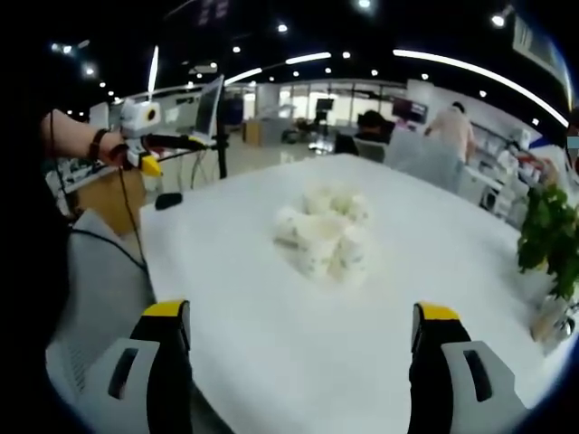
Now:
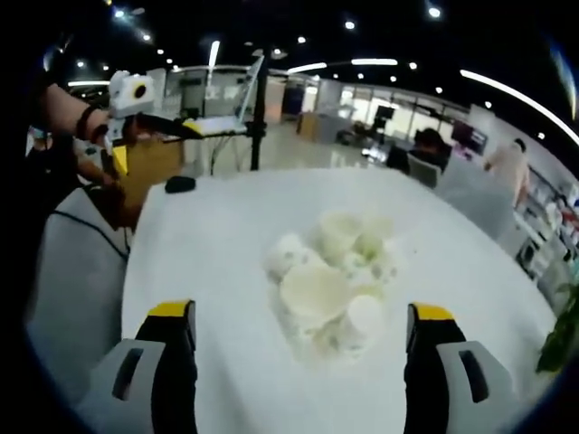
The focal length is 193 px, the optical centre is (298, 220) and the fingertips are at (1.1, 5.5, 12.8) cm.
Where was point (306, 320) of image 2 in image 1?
[320, 248]
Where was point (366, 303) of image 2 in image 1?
[354, 227]
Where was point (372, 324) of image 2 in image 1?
[363, 236]
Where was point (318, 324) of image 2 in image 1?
[329, 253]
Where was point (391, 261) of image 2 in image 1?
[361, 208]
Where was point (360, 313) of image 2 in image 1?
[353, 233]
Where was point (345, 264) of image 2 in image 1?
[329, 216]
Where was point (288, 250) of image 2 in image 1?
[289, 216]
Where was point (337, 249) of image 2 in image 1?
[320, 209]
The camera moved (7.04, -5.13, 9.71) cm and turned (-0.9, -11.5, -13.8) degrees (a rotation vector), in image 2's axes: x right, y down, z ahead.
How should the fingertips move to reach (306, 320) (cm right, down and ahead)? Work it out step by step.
Same point in image 1: (320, 248)
Lens distortion: too large to triangulate
Depth by eye ≈ 18.1 cm
Right of the camera ≈ 0.8 cm
Down from the camera ≈ 10.4 cm
Offset = (right, down, depth) - fingertips = (0.8, 10.4, 18.1) - (1.1, 5.5, 12.8) = (-0.3, 4.9, 5.3) cm
Is that point where the fingertips would close? no
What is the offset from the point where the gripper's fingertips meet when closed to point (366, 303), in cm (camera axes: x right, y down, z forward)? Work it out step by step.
Same point in image 1: (354, 227)
Lens distortion: too large to triangulate
Depth by eye ≈ 18.1 cm
Right of the camera ≈ 7.2 cm
Down from the camera ≈ 8.8 cm
Offset = (right, down, depth) - fingertips = (7.2, 8.8, 18.1) - (1.1, 5.5, 12.8) = (6.1, 3.3, 5.3) cm
Is that point where the fingertips would close? no
